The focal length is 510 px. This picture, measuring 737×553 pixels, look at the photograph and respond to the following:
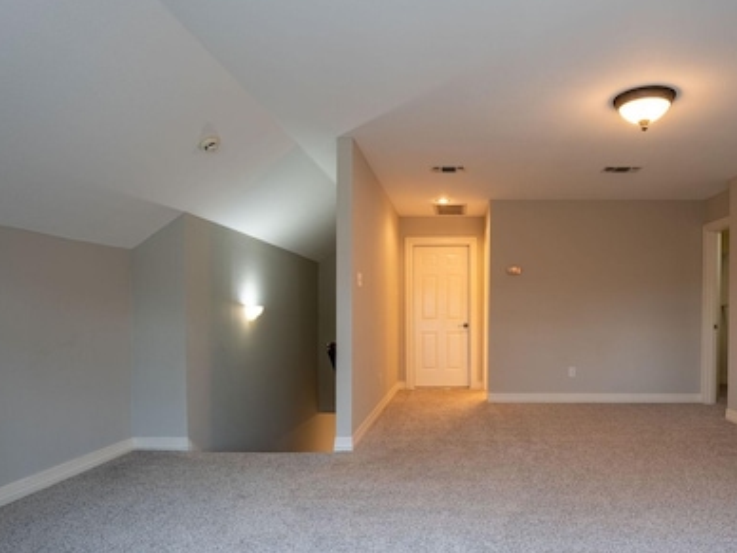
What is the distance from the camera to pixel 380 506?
268 centimetres

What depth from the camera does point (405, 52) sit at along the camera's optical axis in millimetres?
2742

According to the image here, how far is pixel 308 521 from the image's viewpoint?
99.9 inches

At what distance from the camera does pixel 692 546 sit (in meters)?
1.96

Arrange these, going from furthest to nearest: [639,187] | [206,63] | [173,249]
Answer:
[639,187] > [173,249] > [206,63]

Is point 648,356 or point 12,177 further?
point 648,356

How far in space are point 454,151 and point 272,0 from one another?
6.97 ft

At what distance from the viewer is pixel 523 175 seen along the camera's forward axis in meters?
4.88

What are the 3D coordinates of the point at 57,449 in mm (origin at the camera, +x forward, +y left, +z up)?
(3539, 1958, -1135)

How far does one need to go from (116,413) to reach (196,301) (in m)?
1.01

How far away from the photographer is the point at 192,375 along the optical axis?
14.1 ft

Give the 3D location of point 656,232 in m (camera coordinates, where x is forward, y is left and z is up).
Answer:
(5.58, -3.42, 0.52)

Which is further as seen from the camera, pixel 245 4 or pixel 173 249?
pixel 173 249

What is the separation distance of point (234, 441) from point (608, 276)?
448cm

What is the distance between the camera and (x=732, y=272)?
447 cm

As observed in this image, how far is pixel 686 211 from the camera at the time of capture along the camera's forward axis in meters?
5.53

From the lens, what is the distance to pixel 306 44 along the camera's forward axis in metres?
2.74

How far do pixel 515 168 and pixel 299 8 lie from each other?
276cm

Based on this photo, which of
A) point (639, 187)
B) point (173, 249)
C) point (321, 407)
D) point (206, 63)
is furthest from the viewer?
point (321, 407)

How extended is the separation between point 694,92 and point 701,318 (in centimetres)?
350

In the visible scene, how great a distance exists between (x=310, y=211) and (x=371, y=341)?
1.87 meters

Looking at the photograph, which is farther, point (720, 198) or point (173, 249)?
point (720, 198)

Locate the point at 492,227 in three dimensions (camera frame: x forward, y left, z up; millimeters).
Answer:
(5903, -1502, 574)
